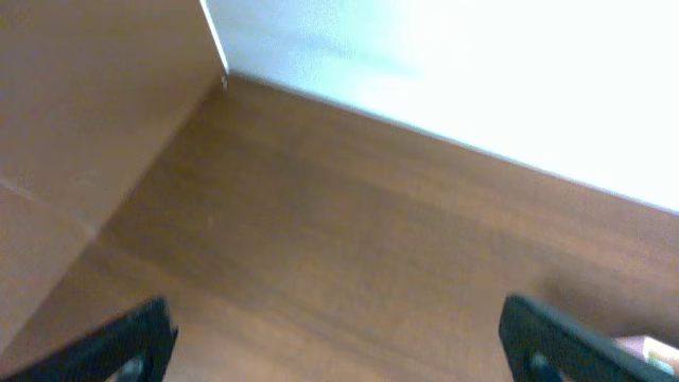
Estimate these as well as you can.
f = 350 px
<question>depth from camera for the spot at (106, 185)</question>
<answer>568 mm</answer>
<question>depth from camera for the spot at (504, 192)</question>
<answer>593 mm</answer>
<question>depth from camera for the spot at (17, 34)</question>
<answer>393 mm</answer>
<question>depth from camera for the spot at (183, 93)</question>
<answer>662 mm</answer>
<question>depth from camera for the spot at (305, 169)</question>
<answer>626 mm</answer>
